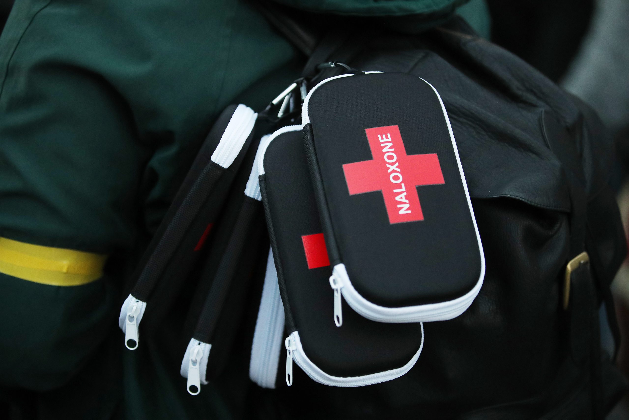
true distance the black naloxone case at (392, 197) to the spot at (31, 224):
10 inches.
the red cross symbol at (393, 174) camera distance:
16 inches.
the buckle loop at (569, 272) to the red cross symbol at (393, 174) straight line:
7 inches.
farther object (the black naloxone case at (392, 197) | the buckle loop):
The buckle loop.
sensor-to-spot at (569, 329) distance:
19 inches.
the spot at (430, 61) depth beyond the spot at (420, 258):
5 inches.
